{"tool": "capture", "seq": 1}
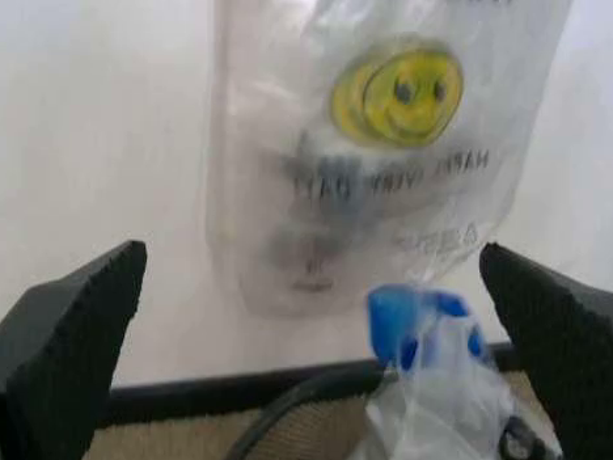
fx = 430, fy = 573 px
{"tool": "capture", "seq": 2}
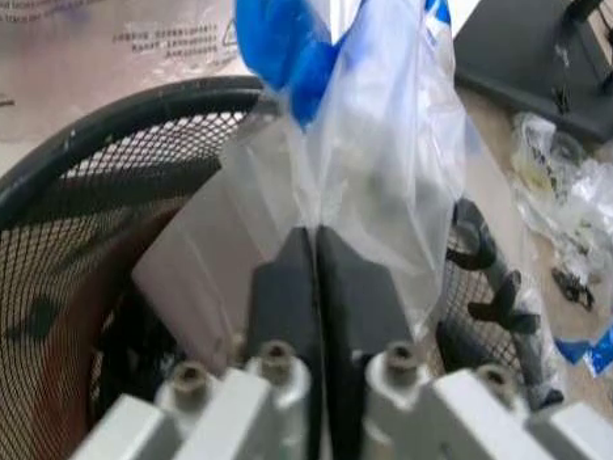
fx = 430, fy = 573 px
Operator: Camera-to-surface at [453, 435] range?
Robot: 0.073 metres
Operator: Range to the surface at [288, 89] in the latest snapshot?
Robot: 0.154 metres
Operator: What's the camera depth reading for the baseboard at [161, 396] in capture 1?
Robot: 0.518 metres
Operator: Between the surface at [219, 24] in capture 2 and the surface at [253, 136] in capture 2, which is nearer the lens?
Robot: the surface at [253, 136] in capture 2
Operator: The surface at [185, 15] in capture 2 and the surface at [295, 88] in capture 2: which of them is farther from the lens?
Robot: the surface at [185, 15] in capture 2
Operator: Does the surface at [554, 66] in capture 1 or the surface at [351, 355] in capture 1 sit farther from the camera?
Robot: the surface at [351, 355] in capture 1
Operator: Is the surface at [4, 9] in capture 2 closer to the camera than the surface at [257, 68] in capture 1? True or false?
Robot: true
